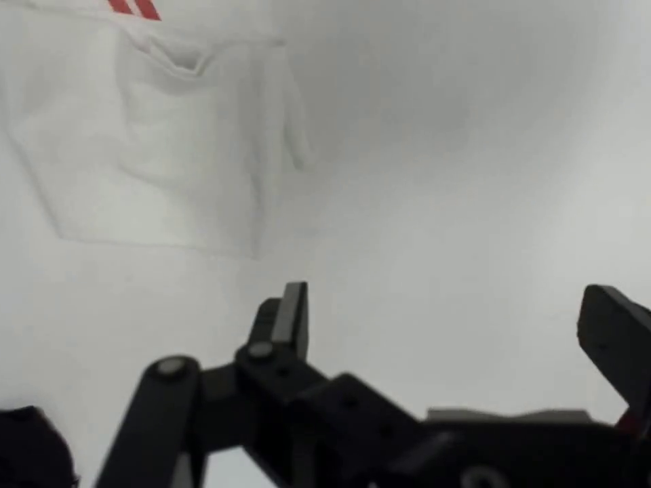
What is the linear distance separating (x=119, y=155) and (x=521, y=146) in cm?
27.5

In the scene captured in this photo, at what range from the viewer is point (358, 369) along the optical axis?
1.405 feet

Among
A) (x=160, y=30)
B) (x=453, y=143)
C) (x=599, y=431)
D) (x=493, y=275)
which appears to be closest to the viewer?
(x=599, y=431)

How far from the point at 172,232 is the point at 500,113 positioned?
245 mm

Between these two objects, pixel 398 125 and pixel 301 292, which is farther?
pixel 398 125

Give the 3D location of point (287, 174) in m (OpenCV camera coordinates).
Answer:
(-0.026, -0.048, 0.348)

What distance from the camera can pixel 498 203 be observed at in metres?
0.368

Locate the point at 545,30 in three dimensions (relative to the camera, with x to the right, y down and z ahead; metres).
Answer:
(0.142, -0.138, 0.314)

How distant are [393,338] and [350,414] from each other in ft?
1.102

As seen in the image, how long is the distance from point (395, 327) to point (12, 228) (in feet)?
0.952

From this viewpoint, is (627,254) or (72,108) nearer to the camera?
(72,108)

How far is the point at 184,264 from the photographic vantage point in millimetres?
375

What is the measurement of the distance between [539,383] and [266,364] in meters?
0.407

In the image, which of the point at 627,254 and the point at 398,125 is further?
the point at 627,254

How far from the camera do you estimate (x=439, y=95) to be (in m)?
0.330

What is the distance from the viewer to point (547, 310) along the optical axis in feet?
1.349

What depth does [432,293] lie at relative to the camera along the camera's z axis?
400mm

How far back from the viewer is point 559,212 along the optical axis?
37.3 centimetres

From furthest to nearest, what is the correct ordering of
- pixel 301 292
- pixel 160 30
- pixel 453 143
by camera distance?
pixel 453 143, pixel 160 30, pixel 301 292

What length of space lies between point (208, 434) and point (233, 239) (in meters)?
0.263

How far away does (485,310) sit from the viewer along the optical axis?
0.409m

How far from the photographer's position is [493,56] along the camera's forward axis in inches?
12.63

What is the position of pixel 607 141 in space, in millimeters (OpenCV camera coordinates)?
(203, -74, 349)
